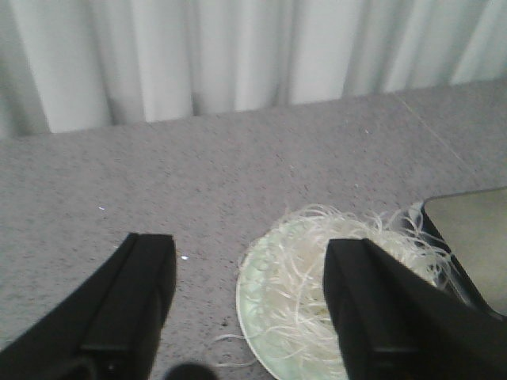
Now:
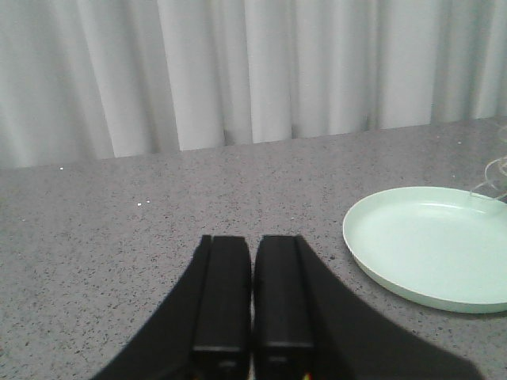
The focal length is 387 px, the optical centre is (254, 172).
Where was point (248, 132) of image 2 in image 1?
[139, 103]
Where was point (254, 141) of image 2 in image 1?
[146, 116]
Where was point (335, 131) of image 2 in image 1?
[241, 105]
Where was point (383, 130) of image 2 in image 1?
[292, 105]
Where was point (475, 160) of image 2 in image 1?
[380, 161]
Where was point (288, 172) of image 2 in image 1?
[186, 175]
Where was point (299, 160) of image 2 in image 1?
[199, 154]
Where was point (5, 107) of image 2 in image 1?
out of view
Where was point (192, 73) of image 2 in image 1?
[55, 36]
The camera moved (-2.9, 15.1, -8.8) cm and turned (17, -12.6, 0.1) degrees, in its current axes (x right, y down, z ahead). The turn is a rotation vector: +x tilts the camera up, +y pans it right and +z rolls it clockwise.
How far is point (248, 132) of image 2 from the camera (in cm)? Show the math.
In image 1: (139, 103)
Lens distortion: small
Without the rotation = (139, 103) rotated by (-17, 12.6, -0.1) degrees = (228, 220)
Shift in y = 220 − 132 = 88 px
Pixels from centre = 220 − 172 = 48 px
Depth = (focal length × move down − pixels from centre × move ahead) ÷ shift = (387 × 15.1 − 48 × (-8.8)) ÷ 88 = (5843.7 − (-422.4)) ÷ 88 = 6266.1 ÷ 88 = 71.2 cm
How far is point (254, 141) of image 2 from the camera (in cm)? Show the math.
In image 1: (146, 116)
Lens distortion: small
Without the rotation = (146, 116) rotated by (-17, 12.6, -0.1) degrees = (234, 232)
Shift in y = 232 − 141 = 91 px
Pixels from centre = 232 − 172 = 60 px
Depth = (focal length × move down − pixels from centre × move ahead) ÷ shift = (387 × 15.1 − 60 × (-8.8)) ÷ 91 = (5843.7 − (-528)) ÷ 91 = 6371.7 ÷ 91 = 70.0 cm
